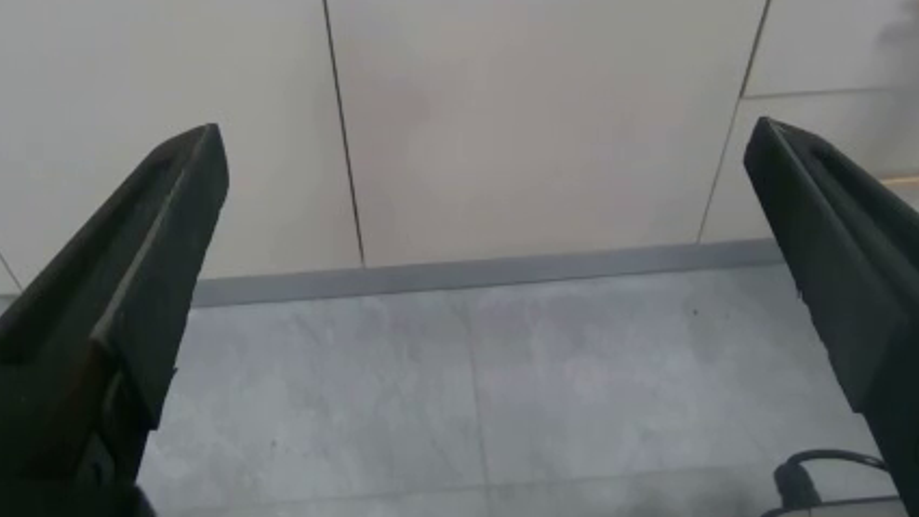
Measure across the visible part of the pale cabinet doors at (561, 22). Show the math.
Real span ≈ 38.9 cm
Endpoints: (331, 22), (757, 22)
Span in the image = 757 − 331 = 426 px
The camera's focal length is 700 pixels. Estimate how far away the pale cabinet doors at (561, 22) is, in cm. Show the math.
Depth = focal length × real span ÷ span in the image = 700 × 38.9 ÷ 426 = 63.9 cm
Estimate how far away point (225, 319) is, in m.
0.906
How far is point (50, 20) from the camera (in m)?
0.580
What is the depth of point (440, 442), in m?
0.765
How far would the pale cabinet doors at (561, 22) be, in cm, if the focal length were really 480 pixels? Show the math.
Depth = focal length × real span ÷ span in the image = 480 × 38.9 ÷ 426 = 43.8 cm
